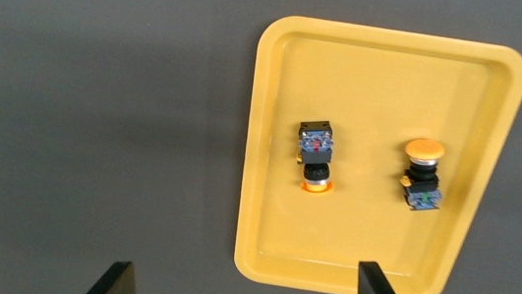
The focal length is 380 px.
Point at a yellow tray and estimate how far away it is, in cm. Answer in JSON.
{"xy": [389, 88], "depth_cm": 40.7}
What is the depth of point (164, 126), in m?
0.450
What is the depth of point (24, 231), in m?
0.532
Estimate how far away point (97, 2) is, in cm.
40.0
